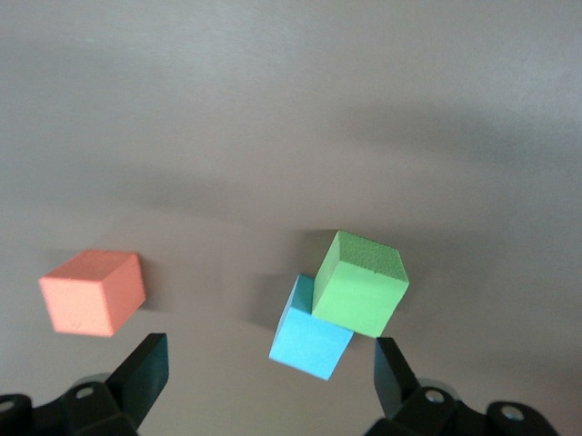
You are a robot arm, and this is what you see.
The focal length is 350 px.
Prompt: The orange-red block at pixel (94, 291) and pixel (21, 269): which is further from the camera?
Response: pixel (21, 269)

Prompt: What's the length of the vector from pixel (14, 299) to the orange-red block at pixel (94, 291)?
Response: 0.178 meters

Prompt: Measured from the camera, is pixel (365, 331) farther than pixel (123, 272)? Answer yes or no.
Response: no

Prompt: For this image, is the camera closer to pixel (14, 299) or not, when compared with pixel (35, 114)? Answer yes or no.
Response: no

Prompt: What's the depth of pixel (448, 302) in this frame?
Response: 0.346 meters

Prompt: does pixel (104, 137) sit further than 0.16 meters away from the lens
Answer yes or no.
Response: yes

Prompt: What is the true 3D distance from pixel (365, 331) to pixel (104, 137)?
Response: 0.291 meters

